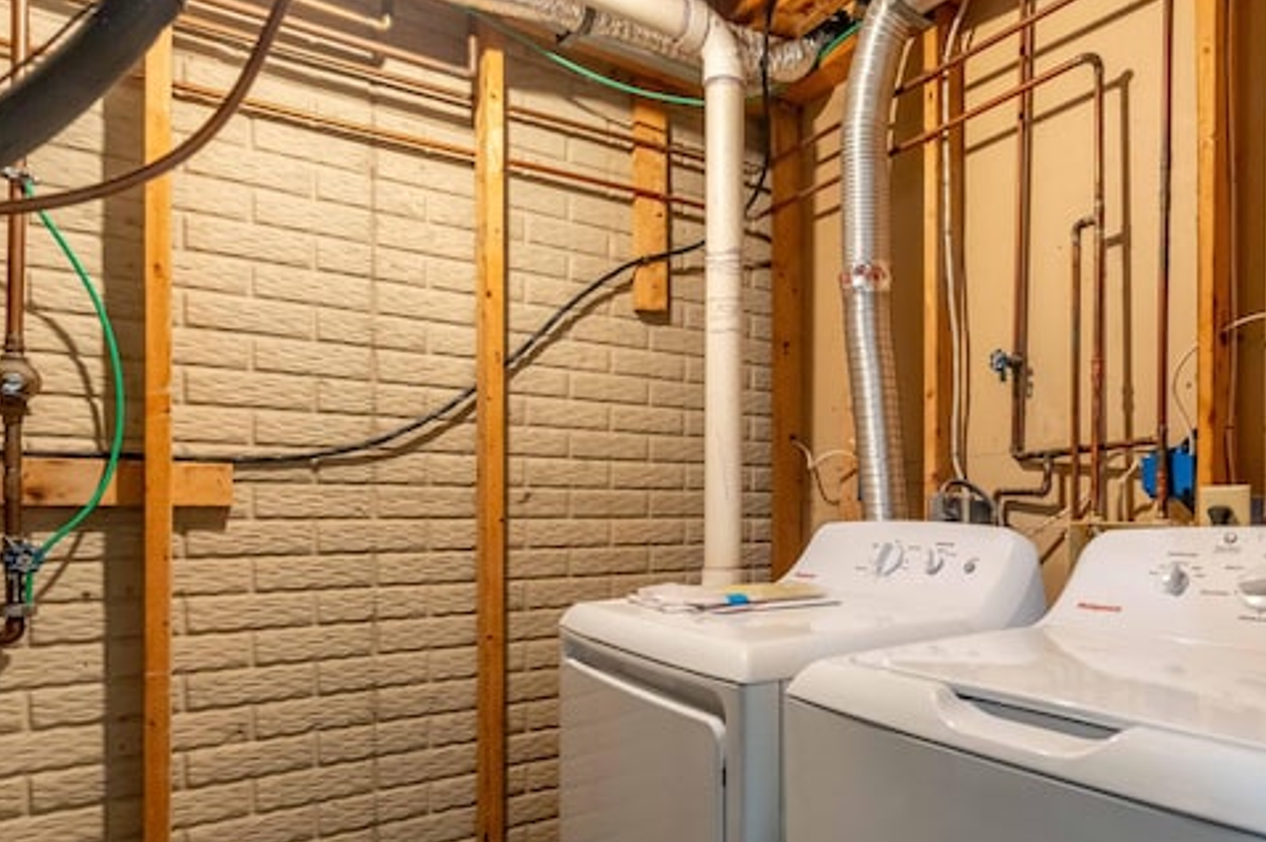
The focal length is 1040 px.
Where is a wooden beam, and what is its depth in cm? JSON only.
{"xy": [160, 578], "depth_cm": 188.9}
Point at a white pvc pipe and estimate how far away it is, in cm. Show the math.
Pixel: (724, 308)
Edge pixels: (719, 27), (724, 583)
Apparent span = sqrt((724 - 719)^2 + (583 - 27)^2) = 556 px
Real span ≈ 121.9 cm
Depth = focal length * real span / apparent span = 1040 * 121.9 / 556 = 228.0 cm
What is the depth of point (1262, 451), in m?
1.74
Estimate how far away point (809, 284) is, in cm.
270.7
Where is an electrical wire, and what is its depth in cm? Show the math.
Pixel: (459, 398)
Edge pixels: (189, 462), (703, 244)
Apparent span = sqrt((703 - 189)^2 + (462 - 244)^2) = 558 px
Real span ≈ 124.9 cm
Depth = focal length * real span / apparent span = 1040 * 124.9 / 558 = 232.8 cm
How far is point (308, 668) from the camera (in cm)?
208.8
